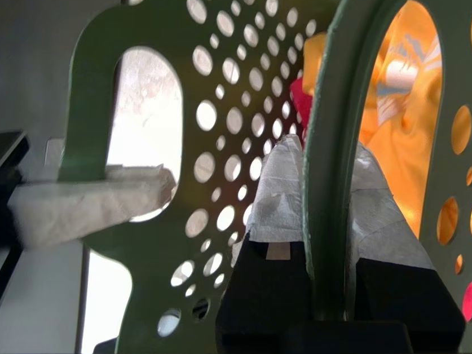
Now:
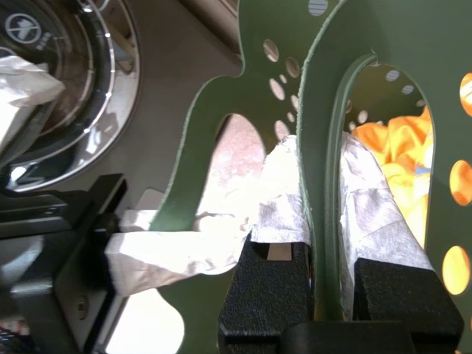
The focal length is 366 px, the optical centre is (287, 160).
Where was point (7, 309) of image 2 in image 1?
out of view
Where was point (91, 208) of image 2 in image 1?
moved
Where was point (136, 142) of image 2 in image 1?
[4, 85]
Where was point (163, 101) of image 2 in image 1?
[11, 22]
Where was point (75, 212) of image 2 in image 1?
moved
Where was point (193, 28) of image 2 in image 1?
out of view
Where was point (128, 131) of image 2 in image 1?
out of view
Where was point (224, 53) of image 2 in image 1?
out of view
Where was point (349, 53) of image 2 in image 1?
moved
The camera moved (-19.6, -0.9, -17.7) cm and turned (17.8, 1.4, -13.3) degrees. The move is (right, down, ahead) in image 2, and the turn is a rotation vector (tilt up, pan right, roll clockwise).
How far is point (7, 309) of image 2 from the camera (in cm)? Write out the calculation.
Same point in image 1: out of view, so can't triangulate
Depth by eye ≈ 16.8 cm
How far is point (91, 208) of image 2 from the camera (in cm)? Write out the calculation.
Same point in image 1: it moved, so can't triangulate
Depth by eye ≈ 19.1 cm
